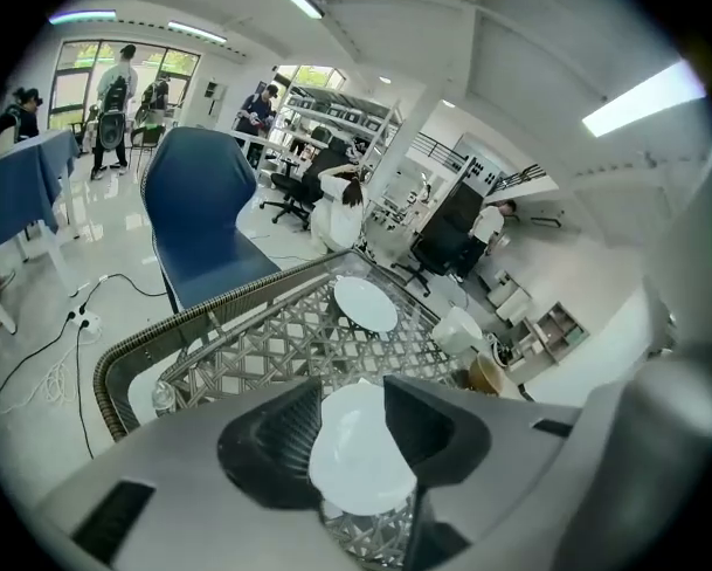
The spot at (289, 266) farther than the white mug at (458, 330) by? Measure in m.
Something like 1.06 m.

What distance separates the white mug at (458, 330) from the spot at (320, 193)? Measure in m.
Close to 2.06 m.

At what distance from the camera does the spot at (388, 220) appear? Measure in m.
3.39 m, roughly.

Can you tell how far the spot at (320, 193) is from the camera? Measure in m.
1.92 m from the camera.

